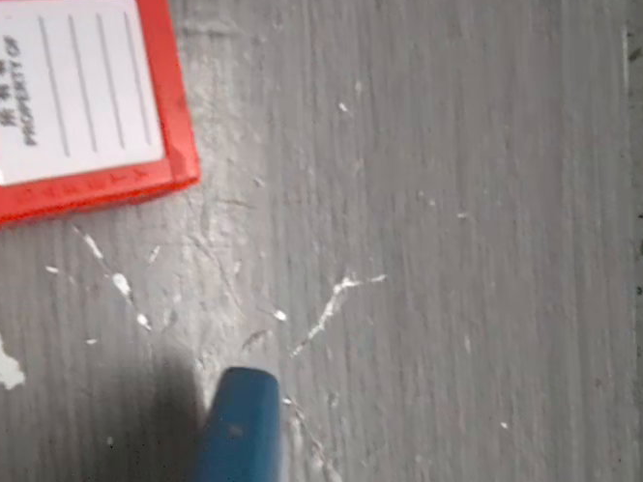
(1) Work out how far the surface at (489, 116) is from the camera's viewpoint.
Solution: 193 mm
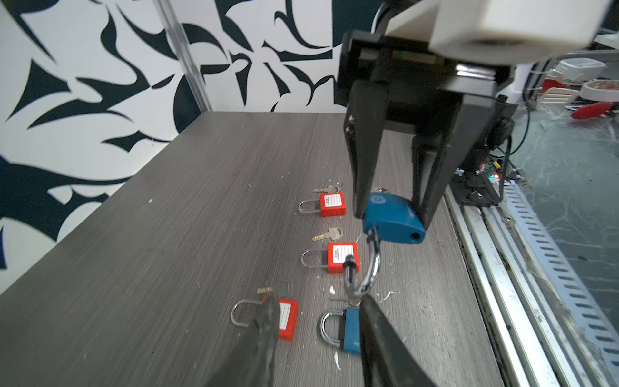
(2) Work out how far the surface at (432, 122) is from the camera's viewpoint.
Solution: 154 mm
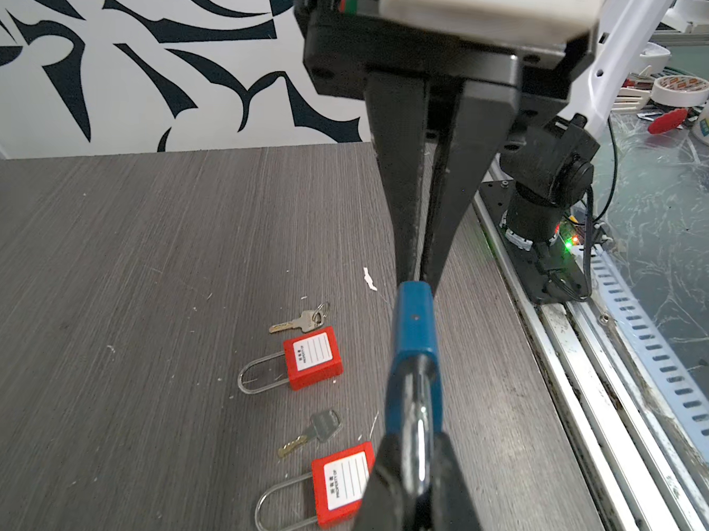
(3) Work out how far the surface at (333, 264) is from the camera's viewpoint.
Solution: 422 mm
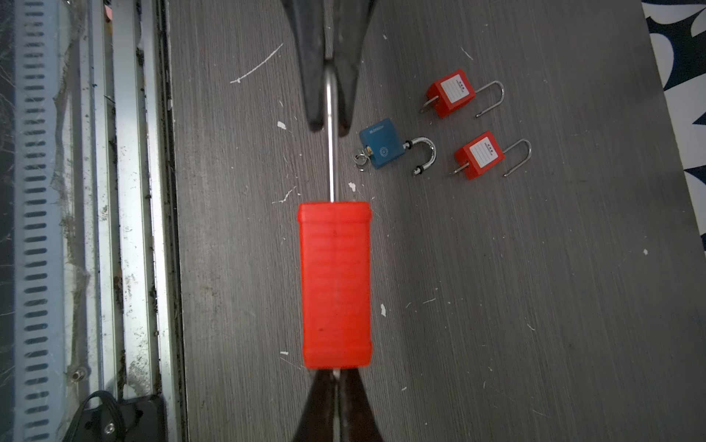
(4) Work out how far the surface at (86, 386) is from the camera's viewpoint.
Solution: 228 mm
